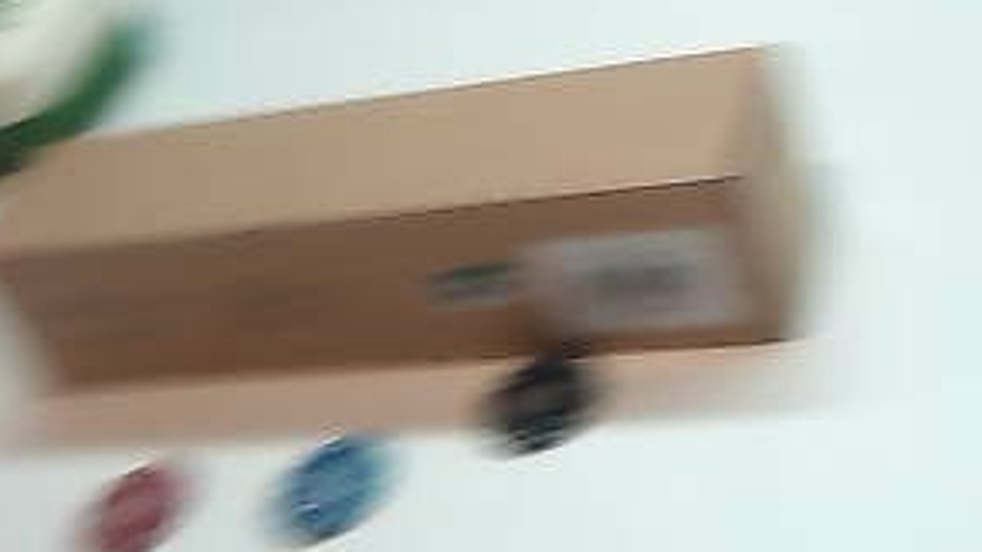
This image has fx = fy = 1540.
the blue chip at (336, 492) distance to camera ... 48 cm
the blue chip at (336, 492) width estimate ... 4 cm
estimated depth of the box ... 47 cm
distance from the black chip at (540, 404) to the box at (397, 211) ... 8 cm
